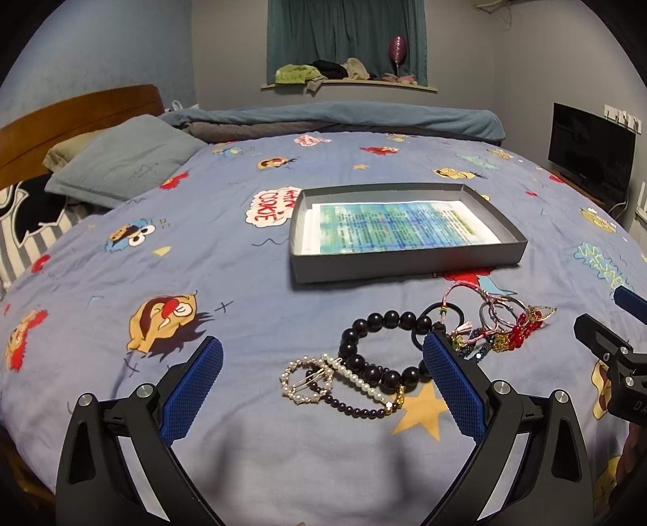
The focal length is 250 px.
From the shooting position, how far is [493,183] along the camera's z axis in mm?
497

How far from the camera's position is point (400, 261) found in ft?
0.807

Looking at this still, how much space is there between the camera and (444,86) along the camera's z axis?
1.694 m

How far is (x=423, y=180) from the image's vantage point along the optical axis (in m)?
0.502

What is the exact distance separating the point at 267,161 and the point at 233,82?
184.4 centimetres

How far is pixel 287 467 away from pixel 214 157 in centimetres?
89.6

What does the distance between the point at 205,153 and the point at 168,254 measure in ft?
2.322

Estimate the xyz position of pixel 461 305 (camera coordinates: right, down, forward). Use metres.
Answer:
(0.137, 0.038, 0.217)

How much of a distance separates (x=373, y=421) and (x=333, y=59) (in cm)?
295.9

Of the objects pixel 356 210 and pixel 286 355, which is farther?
pixel 356 210

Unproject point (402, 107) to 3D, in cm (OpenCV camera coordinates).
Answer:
(39.6, -79.6, 101.3)

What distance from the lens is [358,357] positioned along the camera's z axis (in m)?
0.177

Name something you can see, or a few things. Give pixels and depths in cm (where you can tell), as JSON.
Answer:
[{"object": "folded blanket", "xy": [343, 117], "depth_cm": 101.7}, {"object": "wooden headboard", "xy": [80, 109]}, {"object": "black bead bracelet", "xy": [378, 352]}, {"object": "shallow grey box", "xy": [404, 269], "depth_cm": 25.3}, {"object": "TV", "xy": [590, 156]}]

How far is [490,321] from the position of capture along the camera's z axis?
196mm

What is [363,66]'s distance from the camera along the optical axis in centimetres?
189.4

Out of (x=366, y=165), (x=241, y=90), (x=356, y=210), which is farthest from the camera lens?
(x=241, y=90)

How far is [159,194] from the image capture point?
50.7 centimetres

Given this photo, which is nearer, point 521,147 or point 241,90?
point 521,147
